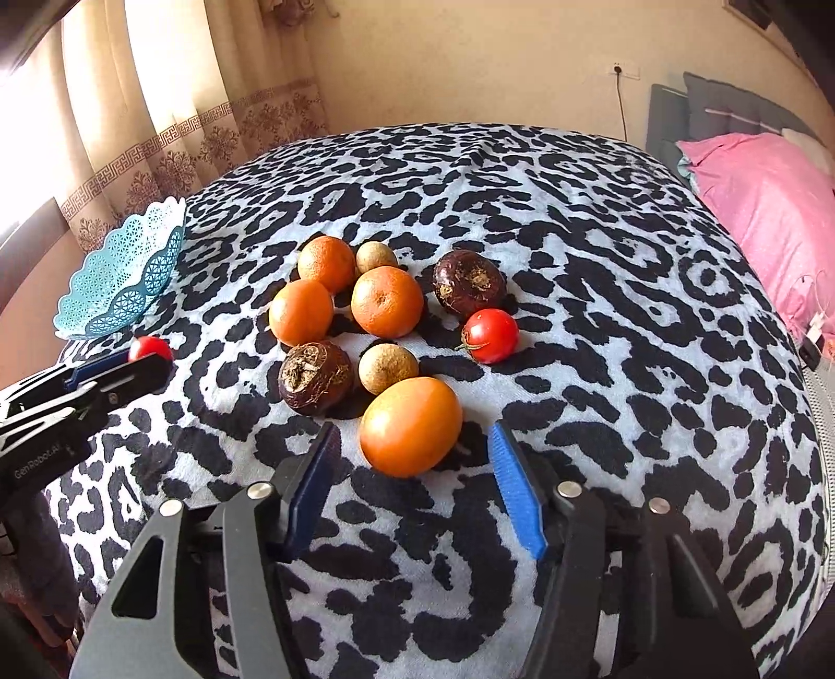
the orange fruit near (410, 425) camera depth: 12 centimetres
required jaw opening for the orange fruit near (410, 425): 4 centimetres
the red tomato near (491, 331) real width: 3 centimetres
camera range to the red tomato near (491, 331): 15 centimetres
